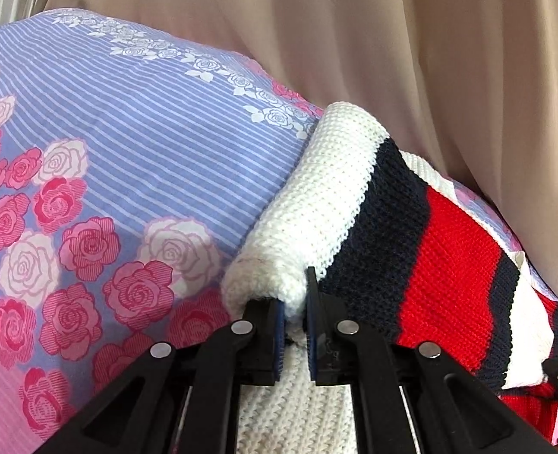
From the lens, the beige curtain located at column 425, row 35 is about 188 mm away.
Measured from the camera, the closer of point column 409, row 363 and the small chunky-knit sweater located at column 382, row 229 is point column 409, row 363.
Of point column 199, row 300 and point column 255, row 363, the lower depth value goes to point column 255, row 363.
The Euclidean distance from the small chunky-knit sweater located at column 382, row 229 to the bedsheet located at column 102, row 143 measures 195 mm.
